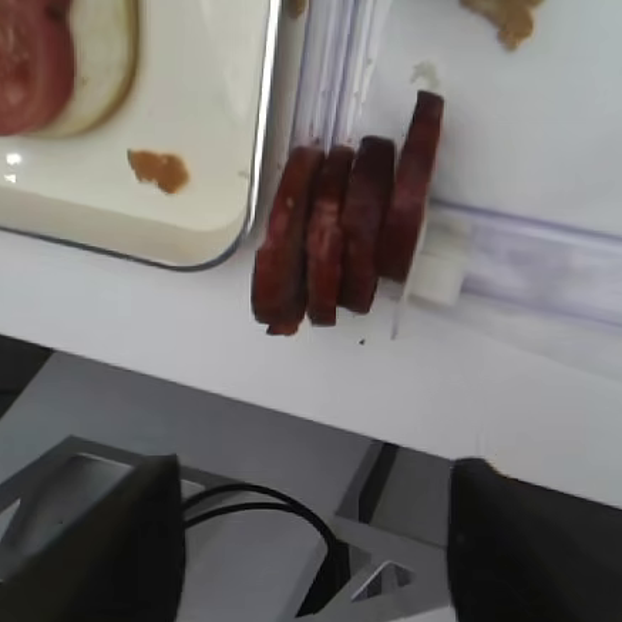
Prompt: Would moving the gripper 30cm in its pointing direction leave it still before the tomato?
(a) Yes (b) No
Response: (b) No

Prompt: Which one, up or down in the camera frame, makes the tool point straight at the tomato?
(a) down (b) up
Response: (b) up

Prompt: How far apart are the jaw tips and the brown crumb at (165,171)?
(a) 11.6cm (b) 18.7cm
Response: (b) 18.7cm

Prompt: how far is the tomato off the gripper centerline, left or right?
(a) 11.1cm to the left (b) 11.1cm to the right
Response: (a) 11.1cm to the left

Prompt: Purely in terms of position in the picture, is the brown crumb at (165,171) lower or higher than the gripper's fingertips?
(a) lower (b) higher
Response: (b) higher

